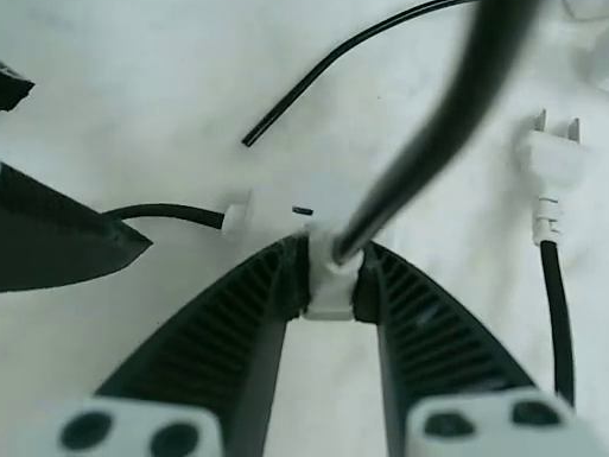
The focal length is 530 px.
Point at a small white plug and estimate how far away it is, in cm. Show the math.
Location: (551, 160)
Opposite edges: (528, 181), (583, 170)
Size in the image = sqrt((583 - 528)**2 + (181 - 170)**2) = 56 px
Actual size ~ 1.8 cm
Distance from the camera = focal length * actual size / size in the image = 530 * 1.8 / 56 = 17.0 cm
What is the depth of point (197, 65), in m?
0.190
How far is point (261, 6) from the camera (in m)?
0.196
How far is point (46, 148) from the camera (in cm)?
18.0
